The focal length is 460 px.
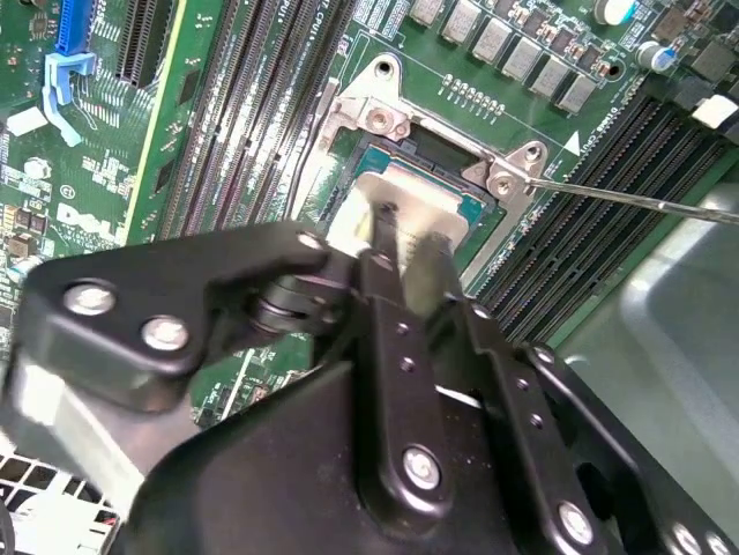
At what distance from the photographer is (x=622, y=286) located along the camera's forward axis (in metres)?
0.179

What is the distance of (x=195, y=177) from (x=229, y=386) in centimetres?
10.5

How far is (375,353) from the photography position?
0.084 meters

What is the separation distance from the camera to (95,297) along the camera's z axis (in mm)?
66

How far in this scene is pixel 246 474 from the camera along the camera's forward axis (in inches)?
2.29

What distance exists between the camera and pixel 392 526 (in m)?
0.060

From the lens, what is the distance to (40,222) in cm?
16.8

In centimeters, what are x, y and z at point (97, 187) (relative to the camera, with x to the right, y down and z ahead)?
(-9.6, -3.1, 16.2)

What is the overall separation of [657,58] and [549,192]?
1.92 inches

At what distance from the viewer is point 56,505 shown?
9.03 inches

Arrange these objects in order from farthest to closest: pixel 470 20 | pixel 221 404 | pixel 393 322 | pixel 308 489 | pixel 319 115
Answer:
pixel 221 404 → pixel 319 115 → pixel 470 20 → pixel 393 322 → pixel 308 489

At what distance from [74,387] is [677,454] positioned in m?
0.157

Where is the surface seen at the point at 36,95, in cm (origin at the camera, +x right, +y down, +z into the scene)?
(-9.4, -5.1, 12.9)

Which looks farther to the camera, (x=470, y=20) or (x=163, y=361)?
(x=470, y=20)

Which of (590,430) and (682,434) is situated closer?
(590,430)

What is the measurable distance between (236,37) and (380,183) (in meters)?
0.061

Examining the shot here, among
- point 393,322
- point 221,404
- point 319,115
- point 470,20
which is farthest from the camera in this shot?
point 221,404

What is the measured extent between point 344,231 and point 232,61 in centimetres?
6.3

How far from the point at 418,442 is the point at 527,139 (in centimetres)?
11.6

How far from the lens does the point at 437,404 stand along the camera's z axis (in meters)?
0.079

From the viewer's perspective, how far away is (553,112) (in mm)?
145

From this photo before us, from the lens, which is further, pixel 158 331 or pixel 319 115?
pixel 319 115

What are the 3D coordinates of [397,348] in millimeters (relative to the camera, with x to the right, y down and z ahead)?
(6, 14, 87)
